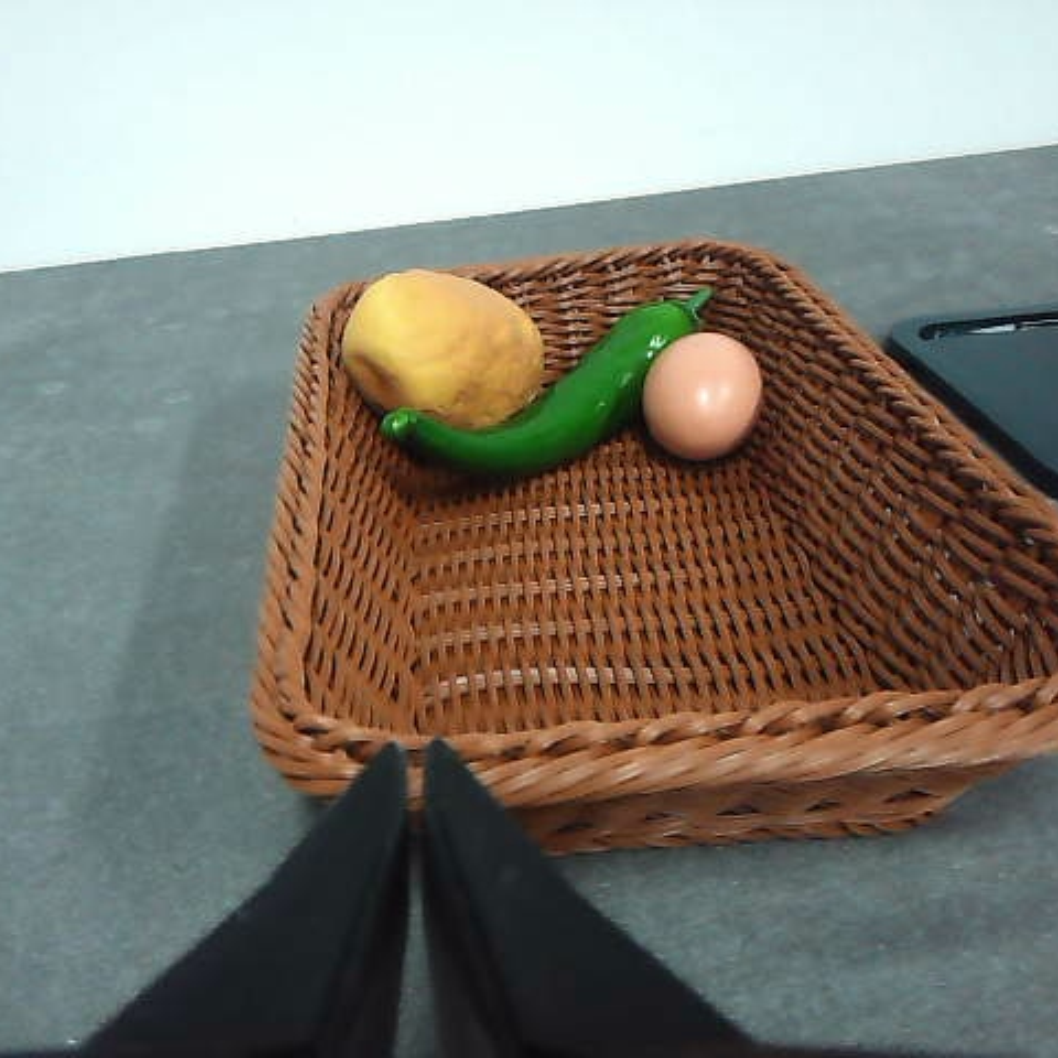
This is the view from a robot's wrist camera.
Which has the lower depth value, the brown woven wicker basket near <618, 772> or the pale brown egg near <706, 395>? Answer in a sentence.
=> That's the brown woven wicker basket.
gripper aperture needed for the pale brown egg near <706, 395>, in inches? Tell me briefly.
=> 1.7 inches, roughly.
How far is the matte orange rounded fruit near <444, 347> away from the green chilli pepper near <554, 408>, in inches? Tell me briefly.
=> Around 2.2 inches.
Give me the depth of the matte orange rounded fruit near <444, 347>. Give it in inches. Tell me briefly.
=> Around 13.7 inches.
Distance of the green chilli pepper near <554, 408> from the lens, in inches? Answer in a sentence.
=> That's 14.9 inches.
